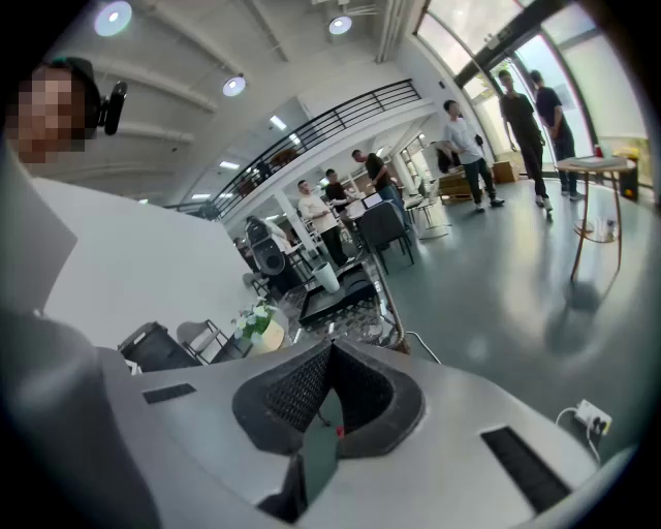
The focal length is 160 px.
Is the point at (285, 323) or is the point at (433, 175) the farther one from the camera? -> point at (433, 175)
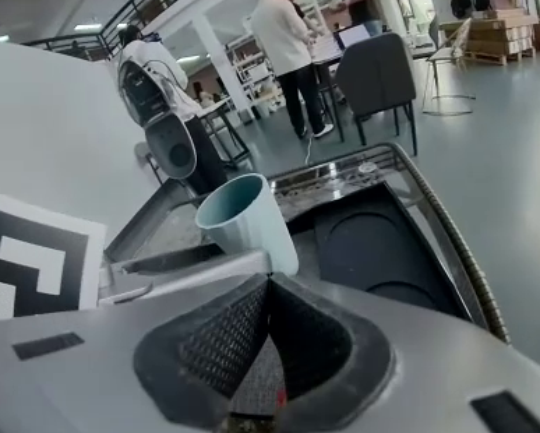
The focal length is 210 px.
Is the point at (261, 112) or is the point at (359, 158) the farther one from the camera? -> point at (261, 112)
